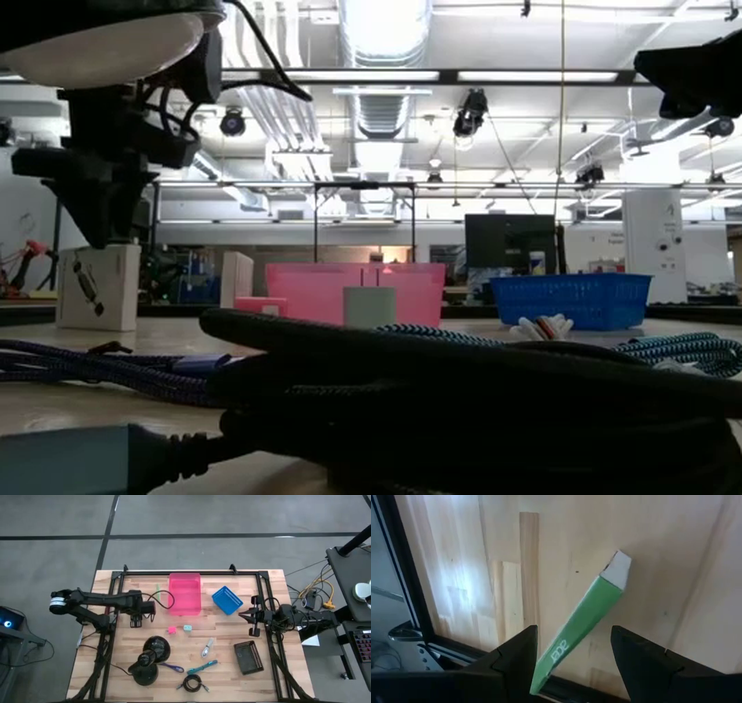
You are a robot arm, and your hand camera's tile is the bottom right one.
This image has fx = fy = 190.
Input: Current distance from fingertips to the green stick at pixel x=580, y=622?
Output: 0.3 inches
